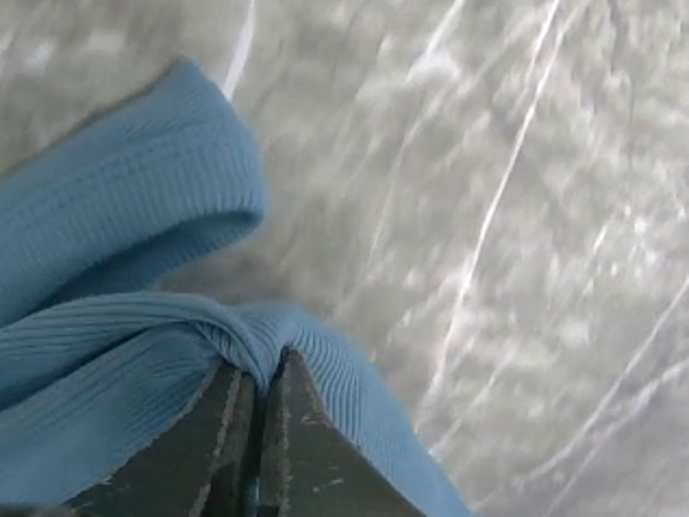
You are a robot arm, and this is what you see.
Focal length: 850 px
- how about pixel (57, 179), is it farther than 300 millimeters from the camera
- no
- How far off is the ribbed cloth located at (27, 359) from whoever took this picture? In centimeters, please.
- 17.7 centimeters
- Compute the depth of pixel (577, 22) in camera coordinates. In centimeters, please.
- 26.7 centimeters
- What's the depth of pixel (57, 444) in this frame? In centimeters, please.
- 17.3 centimeters
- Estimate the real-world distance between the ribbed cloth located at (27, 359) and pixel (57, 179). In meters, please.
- 0.039 meters
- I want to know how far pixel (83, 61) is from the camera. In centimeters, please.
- 18.0 centimeters
